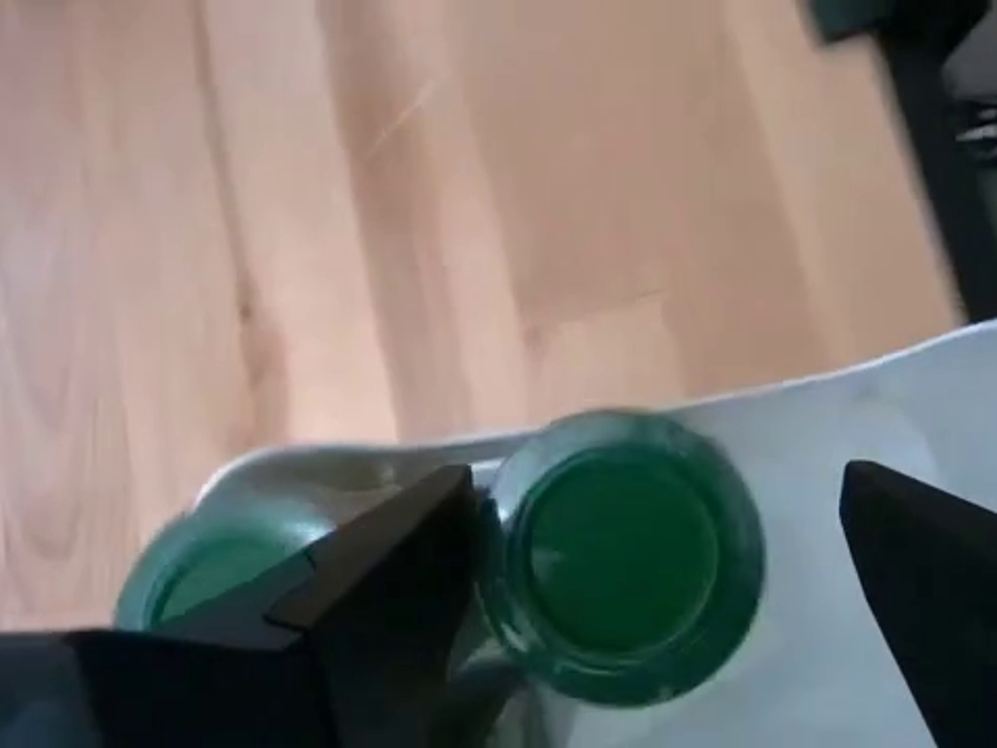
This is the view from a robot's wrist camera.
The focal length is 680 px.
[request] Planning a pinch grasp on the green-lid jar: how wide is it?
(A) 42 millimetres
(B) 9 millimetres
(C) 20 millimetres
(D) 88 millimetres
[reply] A
